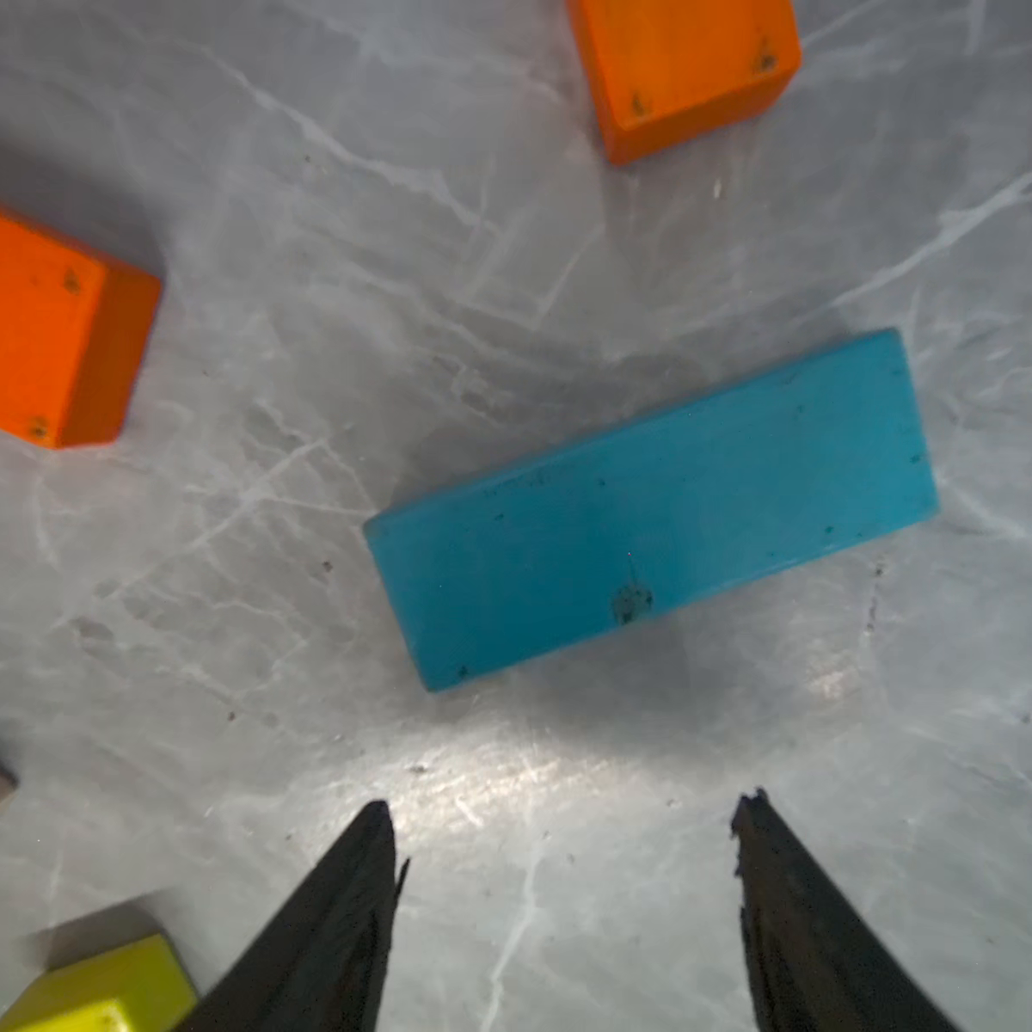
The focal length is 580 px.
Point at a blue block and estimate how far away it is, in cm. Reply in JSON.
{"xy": [778, 470], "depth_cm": 9.4}
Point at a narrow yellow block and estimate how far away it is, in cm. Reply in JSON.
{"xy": [125, 991], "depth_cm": 11.1}
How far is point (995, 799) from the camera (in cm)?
12.0
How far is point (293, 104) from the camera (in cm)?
9.7
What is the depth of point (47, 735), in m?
0.114
